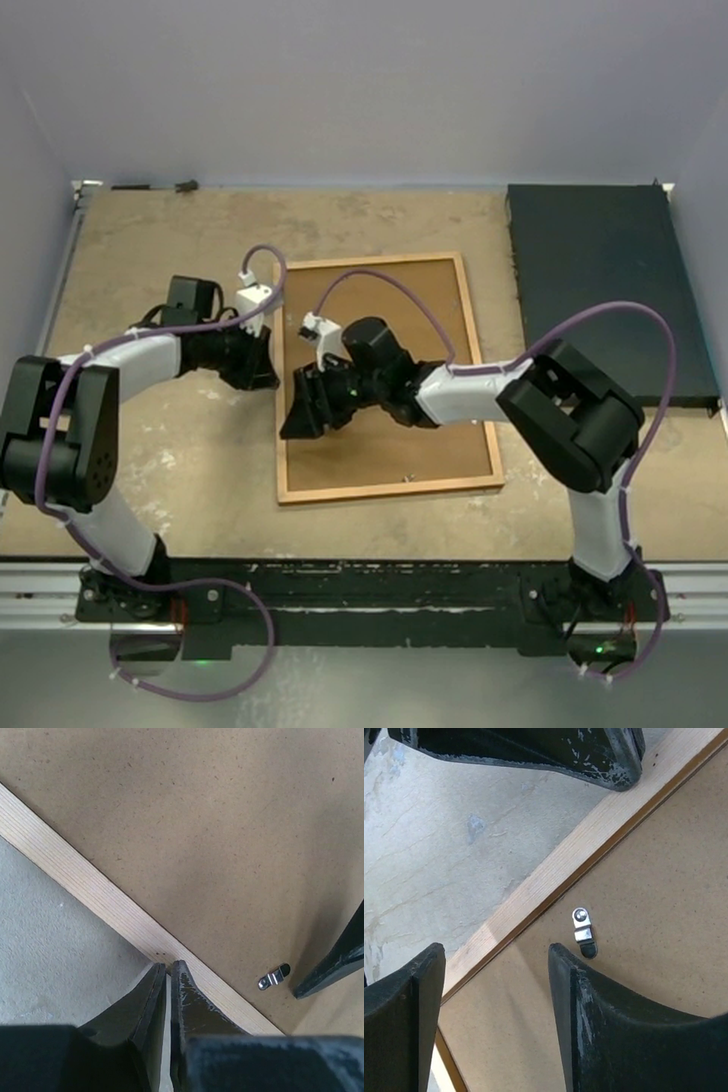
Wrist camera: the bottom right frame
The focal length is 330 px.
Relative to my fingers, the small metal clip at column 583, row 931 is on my right.
